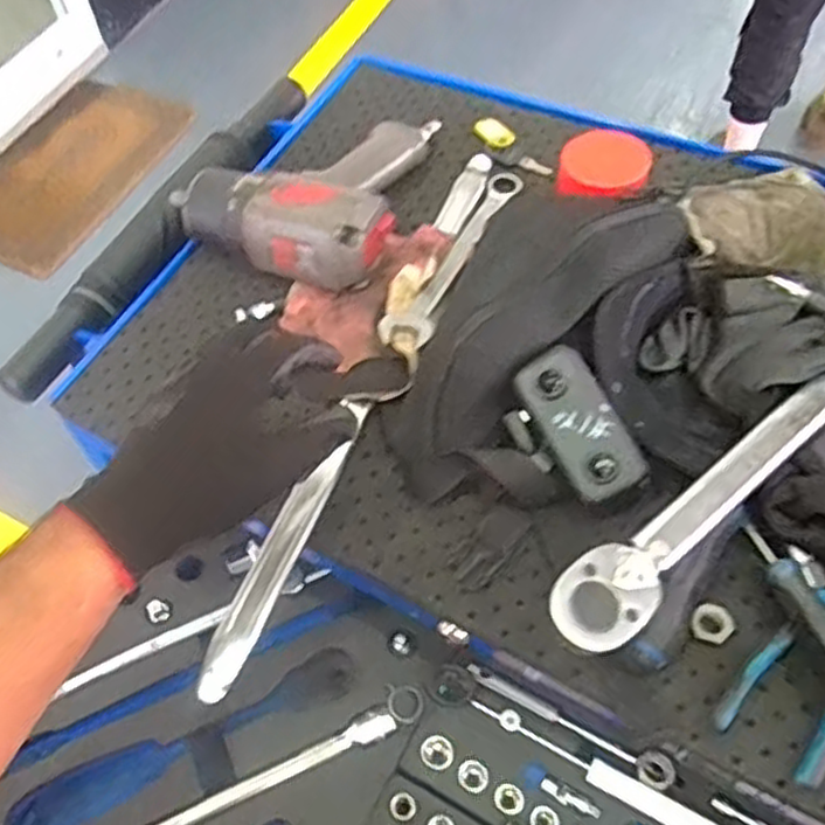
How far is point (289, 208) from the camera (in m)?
0.631
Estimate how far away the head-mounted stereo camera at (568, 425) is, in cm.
50.5
